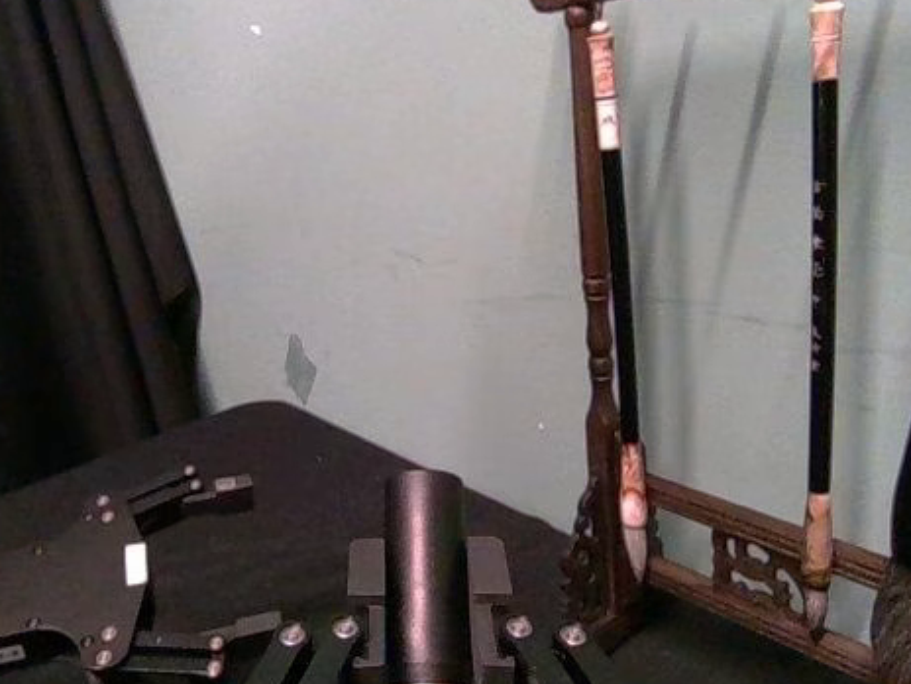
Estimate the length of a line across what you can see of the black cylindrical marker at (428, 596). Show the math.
True span ≈ 1.5 cm
Edges: (385, 596), (468, 596)
Apparent span = 468 − 385 = 83 px
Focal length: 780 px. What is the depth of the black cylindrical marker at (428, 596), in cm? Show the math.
Distance = focal length × true span / apparent span = 780 × 1.5 / 83 = 14.1 cm
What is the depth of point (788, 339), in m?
0.360
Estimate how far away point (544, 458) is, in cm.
52.7
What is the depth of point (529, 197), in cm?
47.0
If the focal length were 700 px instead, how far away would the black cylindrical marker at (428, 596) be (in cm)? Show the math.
Distance = focal length × true span / apparent span = 700 × 1.5 / 83 = 12.7 cm
